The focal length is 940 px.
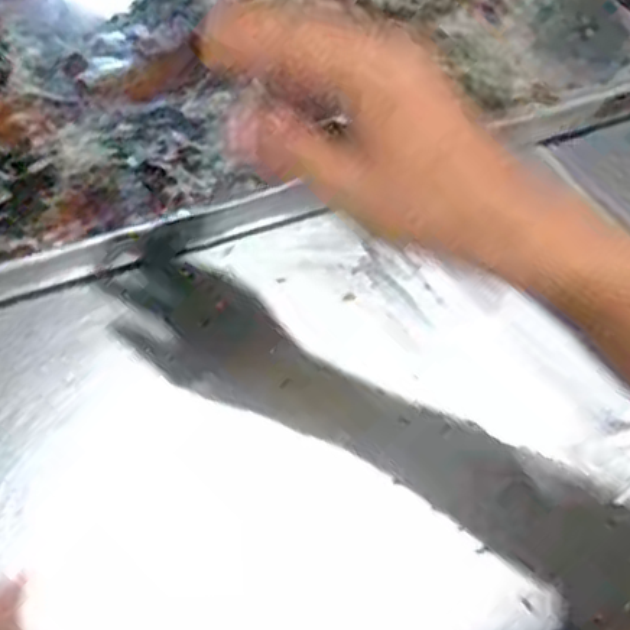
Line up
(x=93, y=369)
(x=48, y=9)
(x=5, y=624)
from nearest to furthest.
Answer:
(x=5, y=624) < (x=93, y=369) < (x=48, y=9)

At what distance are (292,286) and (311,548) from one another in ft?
0.56

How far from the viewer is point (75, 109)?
0.64 metres

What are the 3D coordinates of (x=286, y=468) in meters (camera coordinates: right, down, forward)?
(-0.019, 0.100, 0.607)

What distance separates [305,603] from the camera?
1.918 ft

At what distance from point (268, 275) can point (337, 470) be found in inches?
5.30

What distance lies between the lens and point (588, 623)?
23.05 inches

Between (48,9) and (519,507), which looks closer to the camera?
(519,507)

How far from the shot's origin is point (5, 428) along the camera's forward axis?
0.57 metres

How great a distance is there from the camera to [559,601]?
0.59 metres

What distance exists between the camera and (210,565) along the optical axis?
0.58 meters

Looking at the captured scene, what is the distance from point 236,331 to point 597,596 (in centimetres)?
27.1

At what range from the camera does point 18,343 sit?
58.9 centimetres

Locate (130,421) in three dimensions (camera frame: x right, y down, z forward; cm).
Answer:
(-11.8, 6.8, 58.9)

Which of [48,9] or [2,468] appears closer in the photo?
[2,468]

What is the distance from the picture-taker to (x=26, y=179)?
61.9 cm

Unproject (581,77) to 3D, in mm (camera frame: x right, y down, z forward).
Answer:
(187, -169, 726)

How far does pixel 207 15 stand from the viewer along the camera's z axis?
0.69 meters

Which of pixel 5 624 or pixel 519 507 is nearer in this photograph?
pixel 5 624

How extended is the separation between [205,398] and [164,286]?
7.8 cm

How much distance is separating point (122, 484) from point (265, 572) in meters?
0.10

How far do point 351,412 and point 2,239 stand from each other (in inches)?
9.95

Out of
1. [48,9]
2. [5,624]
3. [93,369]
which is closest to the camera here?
[5,624]
